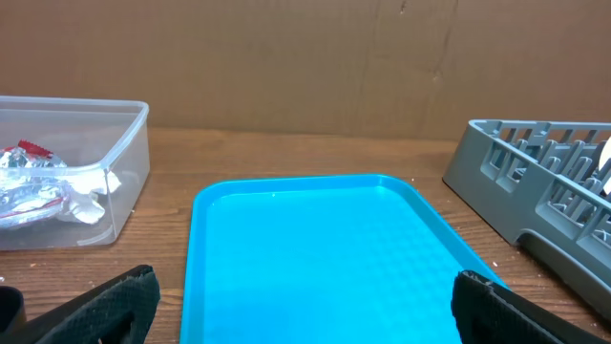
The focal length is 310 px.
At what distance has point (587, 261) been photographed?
0.30m

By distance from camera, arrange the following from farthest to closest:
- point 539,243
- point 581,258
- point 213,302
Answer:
point 539,243 > point 581,258 > point 213,302

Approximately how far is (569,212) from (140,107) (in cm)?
51.5

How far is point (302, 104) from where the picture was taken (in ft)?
1.96

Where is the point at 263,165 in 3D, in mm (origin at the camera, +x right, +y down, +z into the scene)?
(-70, -12, 500)

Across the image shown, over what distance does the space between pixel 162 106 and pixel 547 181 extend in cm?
59.6

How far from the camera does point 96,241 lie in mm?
315

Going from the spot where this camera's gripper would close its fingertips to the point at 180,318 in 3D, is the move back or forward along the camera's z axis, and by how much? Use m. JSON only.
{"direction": "forward", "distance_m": 0.165}

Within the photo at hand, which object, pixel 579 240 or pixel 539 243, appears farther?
pixel 539 243

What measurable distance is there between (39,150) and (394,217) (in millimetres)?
408

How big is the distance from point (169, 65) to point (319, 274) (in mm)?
444

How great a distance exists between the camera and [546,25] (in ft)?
1.89

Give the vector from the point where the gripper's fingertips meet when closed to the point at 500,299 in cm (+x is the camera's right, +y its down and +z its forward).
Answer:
(4.8, -0.3, -2.1)

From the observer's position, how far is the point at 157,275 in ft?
0.97

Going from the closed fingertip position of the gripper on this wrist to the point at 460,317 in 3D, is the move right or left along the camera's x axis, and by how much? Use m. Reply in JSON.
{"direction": "right", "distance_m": 0.047}

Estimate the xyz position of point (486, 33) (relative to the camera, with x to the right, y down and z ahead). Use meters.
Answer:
(0.334, -0.258, 0.571)

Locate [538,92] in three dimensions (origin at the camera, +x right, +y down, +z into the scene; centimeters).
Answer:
(48.8, -16.9, 64.4)

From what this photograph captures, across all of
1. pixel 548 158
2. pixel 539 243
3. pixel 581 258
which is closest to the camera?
pixel 581 258

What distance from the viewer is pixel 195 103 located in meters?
0.57

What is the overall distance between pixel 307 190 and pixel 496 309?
371 mm

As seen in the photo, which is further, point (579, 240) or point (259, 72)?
point (259, 72)

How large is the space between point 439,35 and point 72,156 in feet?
2.08

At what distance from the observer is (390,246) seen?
35.9cm

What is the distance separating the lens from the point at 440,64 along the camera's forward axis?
1.932 ft

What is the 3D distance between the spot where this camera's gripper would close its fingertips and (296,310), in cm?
19.9

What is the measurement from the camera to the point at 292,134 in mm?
621

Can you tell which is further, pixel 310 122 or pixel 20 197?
pixel 310 122
